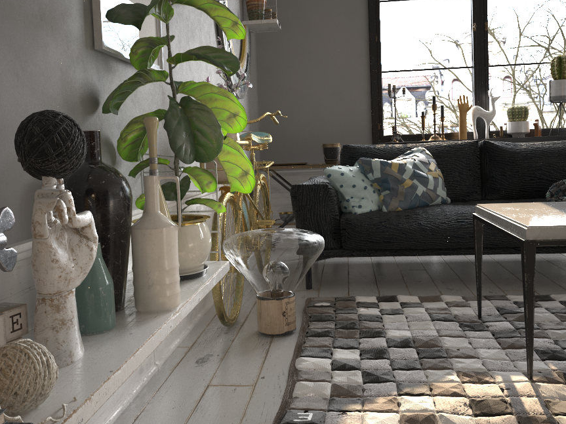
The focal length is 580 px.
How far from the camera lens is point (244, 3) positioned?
4350 mm

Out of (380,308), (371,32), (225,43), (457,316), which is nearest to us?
(457,316)

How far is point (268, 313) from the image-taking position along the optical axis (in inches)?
95.4

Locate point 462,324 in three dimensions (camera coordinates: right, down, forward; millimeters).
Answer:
(751, 467, 2463)

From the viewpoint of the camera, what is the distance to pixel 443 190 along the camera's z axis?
11.3 ft

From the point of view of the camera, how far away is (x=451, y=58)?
112ft

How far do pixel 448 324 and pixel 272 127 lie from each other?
2736mm

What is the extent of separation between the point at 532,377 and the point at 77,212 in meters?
1.46

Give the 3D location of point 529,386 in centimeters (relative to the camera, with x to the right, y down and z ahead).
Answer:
(75, 53, 180)

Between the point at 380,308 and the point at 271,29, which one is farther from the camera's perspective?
the point at 271,29

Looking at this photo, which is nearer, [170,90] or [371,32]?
[170,90]

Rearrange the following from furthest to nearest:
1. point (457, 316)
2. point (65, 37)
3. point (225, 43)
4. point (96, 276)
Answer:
point (225, 43)
point (457, 316)
point (65, 37)
point (96, 276)

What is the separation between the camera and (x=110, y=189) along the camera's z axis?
1376 mm

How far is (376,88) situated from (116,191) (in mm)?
3810

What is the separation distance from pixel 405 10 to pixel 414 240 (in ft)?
111

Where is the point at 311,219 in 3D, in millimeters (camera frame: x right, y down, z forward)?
(157, 38, 3172)

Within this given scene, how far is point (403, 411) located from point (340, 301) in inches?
46.1

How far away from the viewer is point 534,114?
3392cm

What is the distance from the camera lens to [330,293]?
3.12 m

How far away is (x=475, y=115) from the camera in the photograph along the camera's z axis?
4.67 metres

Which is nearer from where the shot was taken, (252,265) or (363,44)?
(252,265)

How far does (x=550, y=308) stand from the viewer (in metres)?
2.63

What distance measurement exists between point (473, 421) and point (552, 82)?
364 centimetres
